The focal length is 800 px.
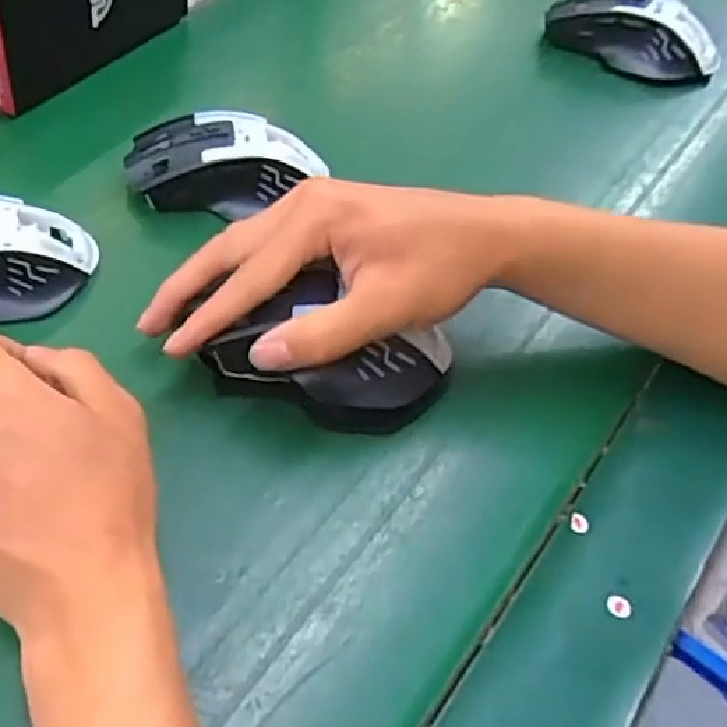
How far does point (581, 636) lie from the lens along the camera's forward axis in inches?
12.82

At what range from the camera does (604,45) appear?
60.9 centimetres

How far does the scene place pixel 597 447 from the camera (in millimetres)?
404

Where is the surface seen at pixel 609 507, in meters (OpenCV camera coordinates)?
(0.094, 0.058, 0.367)

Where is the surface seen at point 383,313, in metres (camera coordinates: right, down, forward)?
(0.004, -0.020, 0.326)

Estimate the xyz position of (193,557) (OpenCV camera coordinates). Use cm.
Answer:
(-6.9, 7.6, 31.2)

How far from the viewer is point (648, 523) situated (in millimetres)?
365

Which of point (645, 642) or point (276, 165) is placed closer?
point (645, 642)

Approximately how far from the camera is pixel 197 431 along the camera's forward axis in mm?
347

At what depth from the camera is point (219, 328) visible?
0.34 m

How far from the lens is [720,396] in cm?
41.6

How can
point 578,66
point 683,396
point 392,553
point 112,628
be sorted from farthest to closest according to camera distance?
point 578,66, point 683,396, point 392,553, point 112,628

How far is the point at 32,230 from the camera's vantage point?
372mm

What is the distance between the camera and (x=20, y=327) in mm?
365

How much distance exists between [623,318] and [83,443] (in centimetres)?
24.1

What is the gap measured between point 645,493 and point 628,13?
14.79 inches

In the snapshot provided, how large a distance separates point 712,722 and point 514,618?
0.23 m

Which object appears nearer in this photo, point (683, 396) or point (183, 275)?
point (183, 275)

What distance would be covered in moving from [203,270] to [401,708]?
191 millimetres

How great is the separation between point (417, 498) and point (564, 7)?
0.43 m

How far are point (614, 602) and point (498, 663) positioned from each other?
5.4 cm

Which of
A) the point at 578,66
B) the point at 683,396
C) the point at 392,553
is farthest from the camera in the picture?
the point at 578,66

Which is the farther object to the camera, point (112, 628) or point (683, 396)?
point (683, 396)
